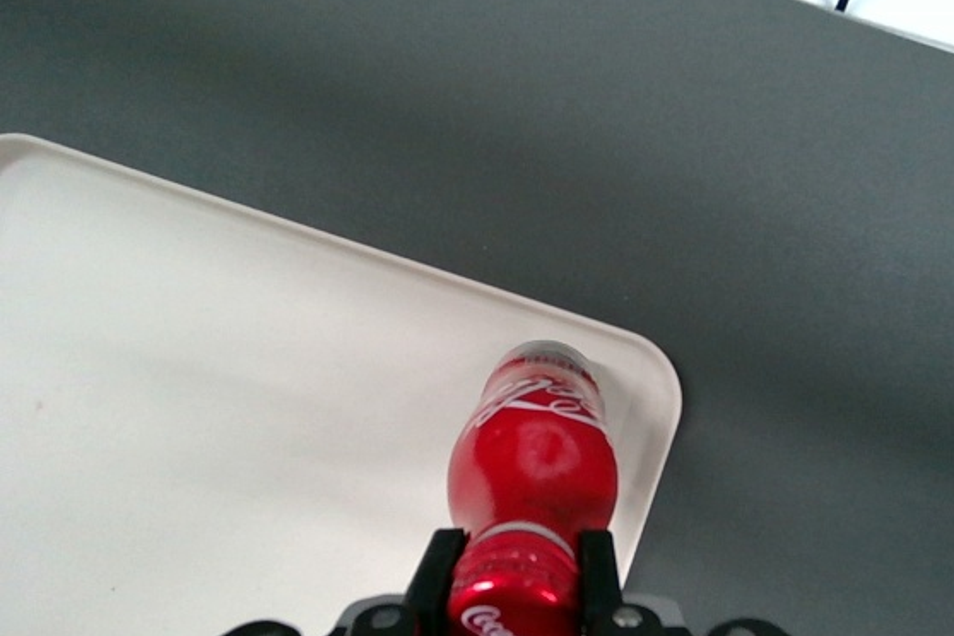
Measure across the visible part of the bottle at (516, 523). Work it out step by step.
True span ≈ 4.0 cm
Edges: (453, 523), (607, 525)
Apparent span = √((607 − 453)² + (525 − 523)²) = 154 px
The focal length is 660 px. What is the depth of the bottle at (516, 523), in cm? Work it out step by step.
Depth = focal length × true span / apparent span = 660 × 4.0 / 154 = 17.1 cm
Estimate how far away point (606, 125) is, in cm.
33.9
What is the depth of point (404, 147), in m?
0.339
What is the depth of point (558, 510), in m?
0.161
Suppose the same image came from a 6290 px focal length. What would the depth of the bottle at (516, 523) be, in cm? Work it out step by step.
Depth = focal length × true span / apparent span = 6290 × 4.0 / 154 = 163.4 cm
